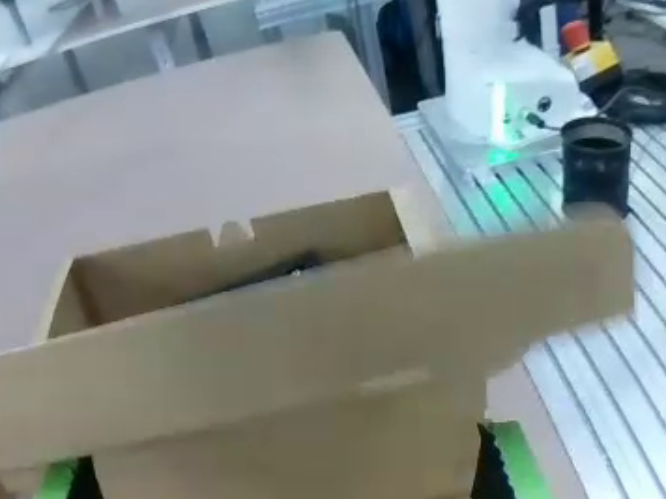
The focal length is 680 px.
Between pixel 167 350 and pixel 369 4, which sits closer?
pixel 167 350

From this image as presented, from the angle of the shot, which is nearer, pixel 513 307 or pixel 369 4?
pixel 513 307

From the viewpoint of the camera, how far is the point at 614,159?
0.689 m

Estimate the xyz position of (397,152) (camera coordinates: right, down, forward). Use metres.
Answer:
(0.063, -0.093, 0.646)

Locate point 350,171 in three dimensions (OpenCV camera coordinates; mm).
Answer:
(17, -73, 631)

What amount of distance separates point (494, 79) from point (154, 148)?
0.437 meters

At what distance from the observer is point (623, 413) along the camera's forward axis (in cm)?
52.1

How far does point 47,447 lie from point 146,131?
72.2 centimetres

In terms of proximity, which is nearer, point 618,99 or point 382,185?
point 382,185

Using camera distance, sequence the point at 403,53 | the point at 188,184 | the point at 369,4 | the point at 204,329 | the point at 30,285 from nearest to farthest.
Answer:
the point at 204,329, the point at 30,285, the point at 188,184, the point at 369,4, the point at 403,53

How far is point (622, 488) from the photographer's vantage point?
1.526 ft

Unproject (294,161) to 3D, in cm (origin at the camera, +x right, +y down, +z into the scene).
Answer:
(-3.7, -8.7, 66.4)

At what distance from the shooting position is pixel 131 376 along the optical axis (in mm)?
116

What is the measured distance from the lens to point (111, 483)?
30.4 cm

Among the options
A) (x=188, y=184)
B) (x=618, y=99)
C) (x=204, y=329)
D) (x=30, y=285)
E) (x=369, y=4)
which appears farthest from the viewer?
(x=369, y=4)

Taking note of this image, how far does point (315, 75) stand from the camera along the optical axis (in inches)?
33.11

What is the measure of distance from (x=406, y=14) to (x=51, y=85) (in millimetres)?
1434

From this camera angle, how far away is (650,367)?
1.822ft

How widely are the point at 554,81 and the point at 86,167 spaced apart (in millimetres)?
609

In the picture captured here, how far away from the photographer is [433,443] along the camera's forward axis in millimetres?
309

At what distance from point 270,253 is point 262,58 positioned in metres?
0.594

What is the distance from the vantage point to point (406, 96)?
2751 mm

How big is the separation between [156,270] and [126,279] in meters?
0.022
